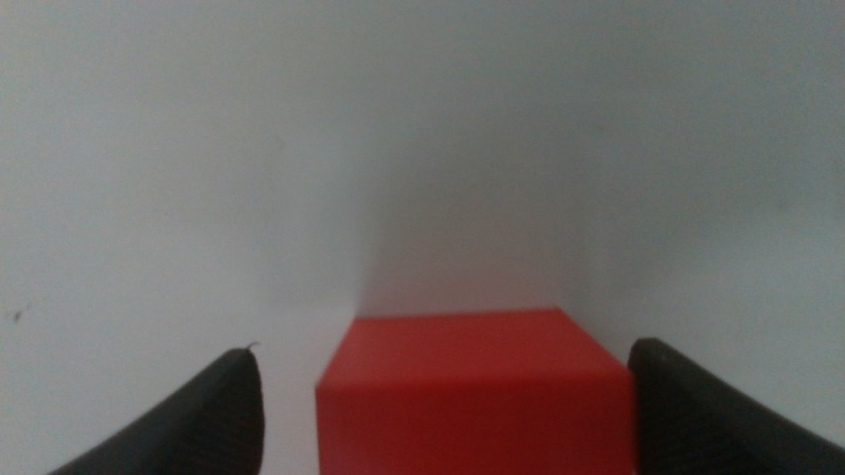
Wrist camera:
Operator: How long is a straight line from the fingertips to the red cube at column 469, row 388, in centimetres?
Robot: 1.6 centimetres
